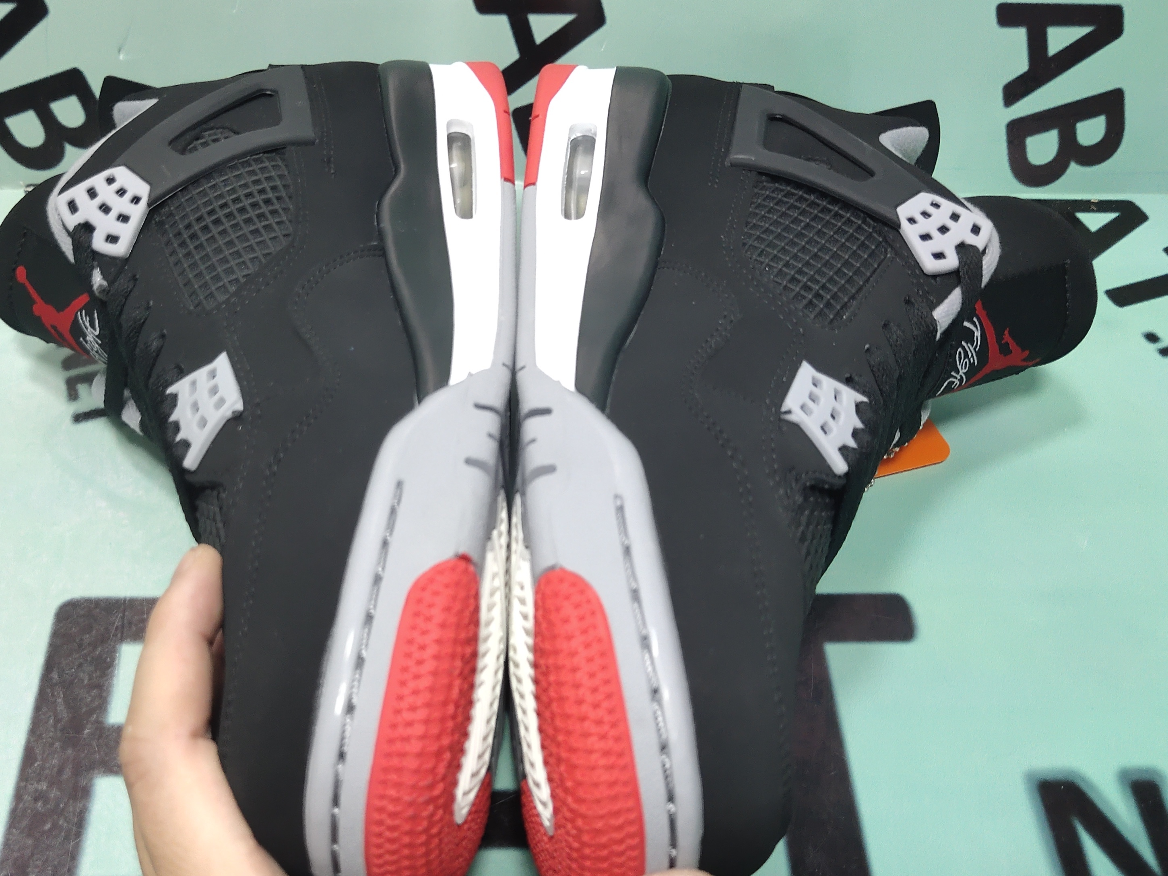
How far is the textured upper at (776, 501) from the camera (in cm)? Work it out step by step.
Endpoints: (1080, 237), (699, 867)
Real size ≈ 22.4 cm
Apparent size = √((1080 − 699)² + (867 − 237)²) = 736 px
Focal length ≈ 1410 px
Depth = focal length × real size / apparent size = 1410 × 22.4 / 736 = 42.9 cm
